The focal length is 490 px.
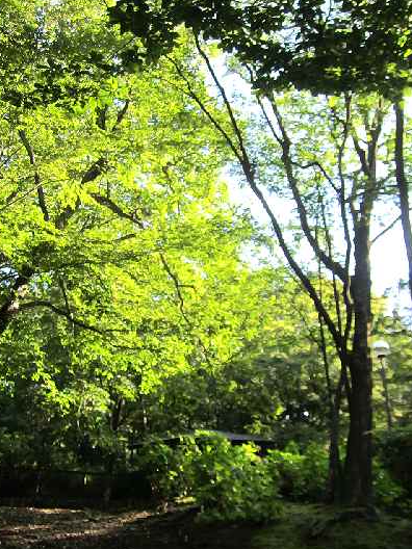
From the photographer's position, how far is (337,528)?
5.93m

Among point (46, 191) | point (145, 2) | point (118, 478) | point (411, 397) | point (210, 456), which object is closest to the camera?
point (145, 2)

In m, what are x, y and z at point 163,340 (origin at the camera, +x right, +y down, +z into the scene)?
(-0.87, 1.37, 10.13)

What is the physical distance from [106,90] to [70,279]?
19.5ft

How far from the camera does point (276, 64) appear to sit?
444 cm

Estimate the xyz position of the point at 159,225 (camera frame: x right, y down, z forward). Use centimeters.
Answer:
(-91, -98, 957)

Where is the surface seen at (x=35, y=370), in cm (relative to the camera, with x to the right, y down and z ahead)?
(-428, 242, 1234)

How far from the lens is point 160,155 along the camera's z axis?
9273mm

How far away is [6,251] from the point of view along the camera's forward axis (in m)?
7.50

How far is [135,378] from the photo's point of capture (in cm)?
1718

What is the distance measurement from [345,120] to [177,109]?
3.40 metres

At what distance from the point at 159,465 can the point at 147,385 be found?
2.15 meters

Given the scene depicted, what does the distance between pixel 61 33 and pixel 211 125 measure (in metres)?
3.54

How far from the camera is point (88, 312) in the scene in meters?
10.6

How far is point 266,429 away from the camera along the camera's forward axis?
701 inches

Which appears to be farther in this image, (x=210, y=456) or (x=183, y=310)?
(x=183, y=310)

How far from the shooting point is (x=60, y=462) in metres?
16.6

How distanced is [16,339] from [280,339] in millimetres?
7042

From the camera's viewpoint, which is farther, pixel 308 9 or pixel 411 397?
pixel 411 397

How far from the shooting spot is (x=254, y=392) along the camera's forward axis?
19224 mm

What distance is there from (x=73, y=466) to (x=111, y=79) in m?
15.3

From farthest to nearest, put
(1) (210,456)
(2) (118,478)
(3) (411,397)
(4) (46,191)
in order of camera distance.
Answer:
(3) (411,397)
(2) (118,478)
(4) (46,191)
(1) (210,456)

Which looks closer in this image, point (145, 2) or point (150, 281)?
point (145, 2)
